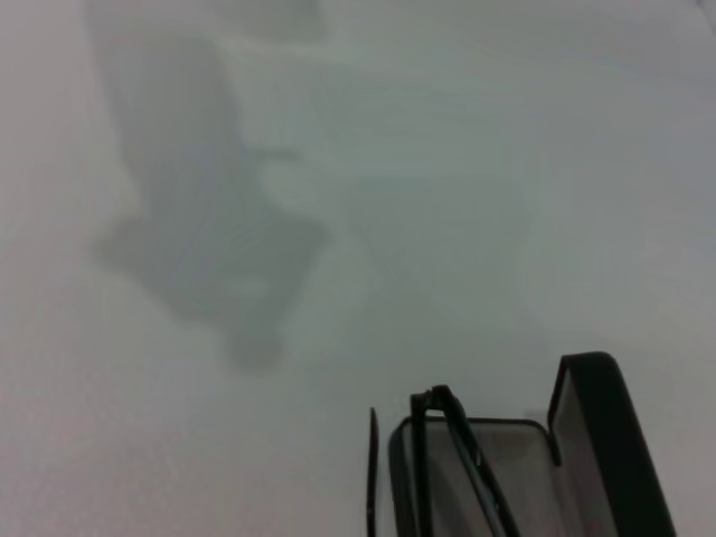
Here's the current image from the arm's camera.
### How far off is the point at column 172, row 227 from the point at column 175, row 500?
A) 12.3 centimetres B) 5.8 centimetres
A

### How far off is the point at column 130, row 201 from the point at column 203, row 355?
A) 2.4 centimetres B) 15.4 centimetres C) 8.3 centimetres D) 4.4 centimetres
C

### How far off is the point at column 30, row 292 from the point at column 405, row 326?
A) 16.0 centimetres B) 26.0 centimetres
A

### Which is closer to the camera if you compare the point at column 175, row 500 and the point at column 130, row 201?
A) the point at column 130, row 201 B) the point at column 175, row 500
B

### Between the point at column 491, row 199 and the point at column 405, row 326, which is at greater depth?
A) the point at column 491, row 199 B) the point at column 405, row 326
A

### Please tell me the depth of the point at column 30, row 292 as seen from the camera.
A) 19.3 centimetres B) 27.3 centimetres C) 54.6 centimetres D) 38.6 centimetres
B

